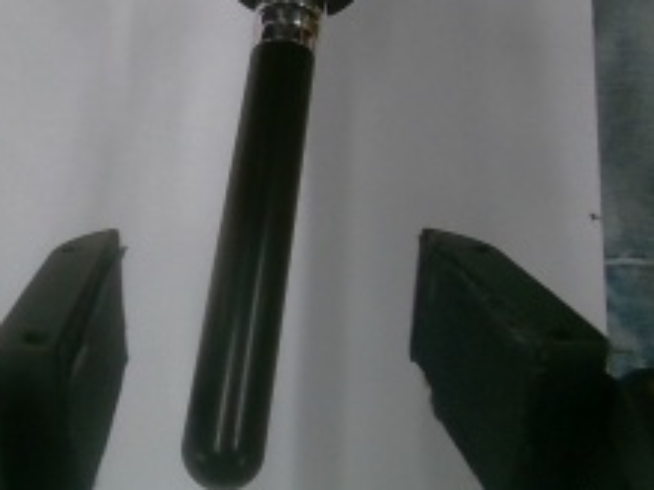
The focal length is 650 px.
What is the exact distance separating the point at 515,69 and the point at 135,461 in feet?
0.517

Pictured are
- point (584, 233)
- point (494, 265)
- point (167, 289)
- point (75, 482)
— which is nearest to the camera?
point (75, 482)

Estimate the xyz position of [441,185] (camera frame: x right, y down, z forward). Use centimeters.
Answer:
(3.1, -1.7, 19.3)

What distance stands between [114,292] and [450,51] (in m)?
0.147

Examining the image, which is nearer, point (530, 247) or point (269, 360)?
point (269, 360)

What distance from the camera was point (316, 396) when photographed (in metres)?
0.174

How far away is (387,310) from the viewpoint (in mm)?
183

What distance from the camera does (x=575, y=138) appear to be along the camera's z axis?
0.663 feet

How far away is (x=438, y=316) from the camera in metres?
0.098

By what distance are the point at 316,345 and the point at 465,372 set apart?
3.59 inches

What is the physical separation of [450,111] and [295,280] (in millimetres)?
69

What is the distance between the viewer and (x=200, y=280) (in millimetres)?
177

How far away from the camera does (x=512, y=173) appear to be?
19.7 cm

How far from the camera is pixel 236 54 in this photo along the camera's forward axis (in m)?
0.194

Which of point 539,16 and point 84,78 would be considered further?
point 539,16

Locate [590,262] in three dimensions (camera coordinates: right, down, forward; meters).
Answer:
(0.071, 0.005, 0.193)

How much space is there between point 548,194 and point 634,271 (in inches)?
3.20

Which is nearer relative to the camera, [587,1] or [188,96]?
[188,96]

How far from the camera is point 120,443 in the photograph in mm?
164

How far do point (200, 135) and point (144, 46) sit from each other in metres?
0.034

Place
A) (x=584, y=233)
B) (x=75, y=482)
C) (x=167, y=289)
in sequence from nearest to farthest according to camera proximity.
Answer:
1. (x=75, y=482)
2. (x=167, y=289)
3. (x=584, y=233)

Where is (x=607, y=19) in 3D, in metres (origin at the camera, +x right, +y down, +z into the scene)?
(0.110, -0.091, 0.280)

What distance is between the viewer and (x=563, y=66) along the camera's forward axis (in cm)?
20.7
